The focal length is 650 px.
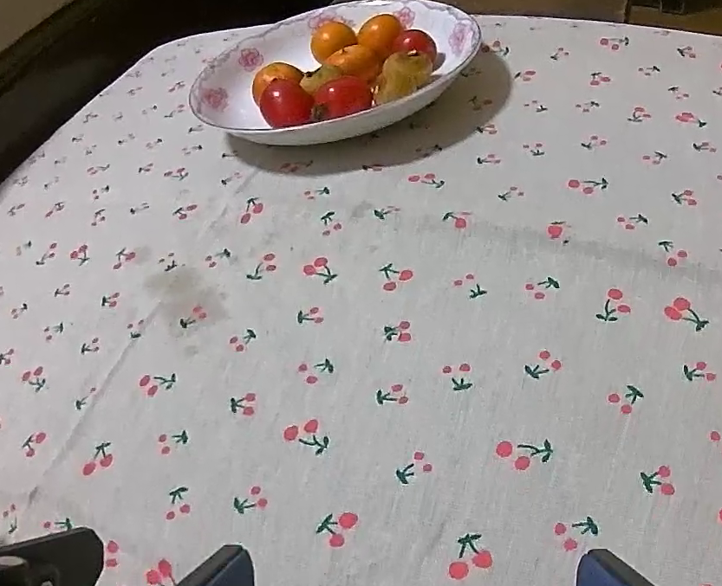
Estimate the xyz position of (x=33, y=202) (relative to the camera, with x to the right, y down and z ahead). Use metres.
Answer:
(-0.234, -0.073, 0.420)

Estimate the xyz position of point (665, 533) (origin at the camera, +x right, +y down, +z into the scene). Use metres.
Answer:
(0.097, 0.074, 0.178)

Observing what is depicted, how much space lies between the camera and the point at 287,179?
1.168ft

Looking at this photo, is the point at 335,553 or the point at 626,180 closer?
the point at 335,553

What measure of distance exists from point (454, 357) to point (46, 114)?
1.515 ft

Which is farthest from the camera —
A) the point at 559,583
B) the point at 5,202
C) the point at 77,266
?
the point at 5,202

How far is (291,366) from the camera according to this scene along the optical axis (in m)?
0.262

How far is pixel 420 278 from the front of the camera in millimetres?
280

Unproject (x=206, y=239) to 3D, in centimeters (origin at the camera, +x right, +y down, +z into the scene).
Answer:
(-8.1, -3.0, 33.7)

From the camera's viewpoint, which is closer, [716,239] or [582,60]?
[716,239]

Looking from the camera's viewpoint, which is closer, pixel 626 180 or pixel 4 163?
pixel 626 180

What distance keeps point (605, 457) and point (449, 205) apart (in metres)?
0.148

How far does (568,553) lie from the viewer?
18.3cm

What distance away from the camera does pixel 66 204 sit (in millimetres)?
403

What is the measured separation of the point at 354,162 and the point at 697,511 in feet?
0.820

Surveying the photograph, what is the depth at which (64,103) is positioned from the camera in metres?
0.537

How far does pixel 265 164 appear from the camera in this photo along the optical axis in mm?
373

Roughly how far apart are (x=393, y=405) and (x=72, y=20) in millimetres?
526

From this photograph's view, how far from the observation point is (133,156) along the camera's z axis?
1.389 feet

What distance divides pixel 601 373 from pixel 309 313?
125mm

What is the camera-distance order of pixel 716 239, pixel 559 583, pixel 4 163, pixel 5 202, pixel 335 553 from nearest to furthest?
1. pixel 559 583
2. pixel 335 553
3. pixel 716 239
4. pixel 5 202
5. pixel 4 163

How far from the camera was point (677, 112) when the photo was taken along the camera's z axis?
32.9cm

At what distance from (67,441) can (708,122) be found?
0.367 m
